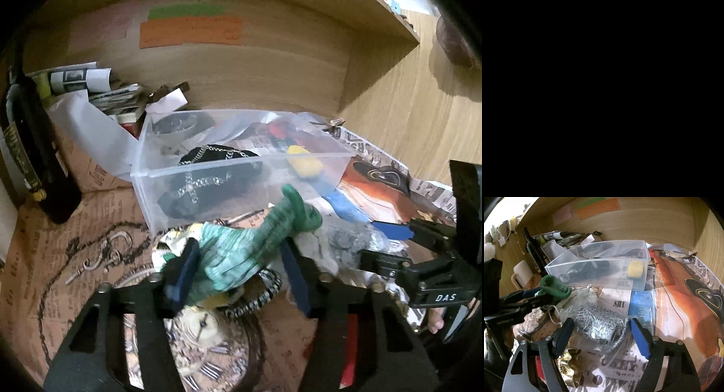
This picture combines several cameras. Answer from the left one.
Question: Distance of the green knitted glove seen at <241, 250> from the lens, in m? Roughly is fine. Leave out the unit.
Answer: 0.11

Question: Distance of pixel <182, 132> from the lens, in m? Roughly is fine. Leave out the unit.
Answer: 0.28

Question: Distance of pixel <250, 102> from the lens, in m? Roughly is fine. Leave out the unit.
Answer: 0.39

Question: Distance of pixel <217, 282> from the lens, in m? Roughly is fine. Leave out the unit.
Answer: 0.10

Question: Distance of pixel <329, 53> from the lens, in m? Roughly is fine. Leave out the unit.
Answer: 0.33

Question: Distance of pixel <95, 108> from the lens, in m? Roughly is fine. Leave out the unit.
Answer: 0.18

